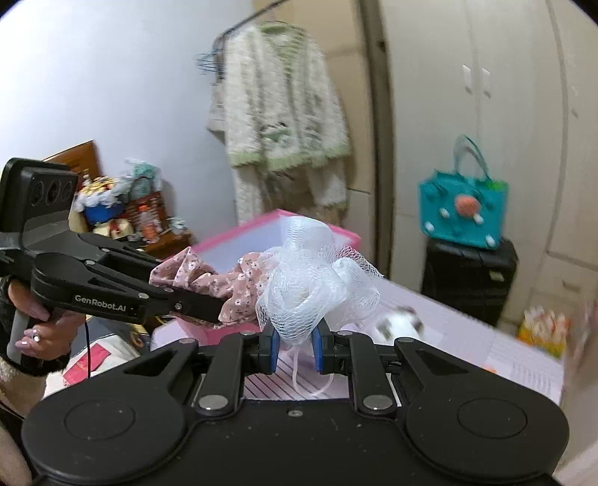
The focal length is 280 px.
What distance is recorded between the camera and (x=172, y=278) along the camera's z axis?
0.192 m

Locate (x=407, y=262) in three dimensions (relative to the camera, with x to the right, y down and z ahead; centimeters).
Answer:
(51.9, 0.8, 121.0)

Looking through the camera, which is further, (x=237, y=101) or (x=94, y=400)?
(x=237, y=101)

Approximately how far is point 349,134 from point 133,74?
1.163 m

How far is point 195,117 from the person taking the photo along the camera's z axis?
136.1cm

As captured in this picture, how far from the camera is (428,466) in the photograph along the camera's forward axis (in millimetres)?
35

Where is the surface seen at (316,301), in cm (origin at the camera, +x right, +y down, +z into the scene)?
(1.0, 1.8, 12.4)

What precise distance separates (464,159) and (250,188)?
2.786ft

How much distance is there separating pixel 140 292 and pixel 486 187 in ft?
3.316

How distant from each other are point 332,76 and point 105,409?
4.633 ft

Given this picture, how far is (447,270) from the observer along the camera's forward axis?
0.859 metres

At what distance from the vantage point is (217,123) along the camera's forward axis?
4.498ft

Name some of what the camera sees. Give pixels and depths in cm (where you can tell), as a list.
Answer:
- cream cardigan (283, 97): 96.3 cm
- frilly white mesh pouf (314, 291)

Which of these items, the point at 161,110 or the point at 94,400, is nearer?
the point at 94,400

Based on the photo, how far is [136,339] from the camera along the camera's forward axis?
2.924 ft

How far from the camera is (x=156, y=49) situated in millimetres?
1036

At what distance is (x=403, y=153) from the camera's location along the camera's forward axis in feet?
3.277

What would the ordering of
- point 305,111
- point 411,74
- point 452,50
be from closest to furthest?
point 452,50, point 411,74, point 305,111
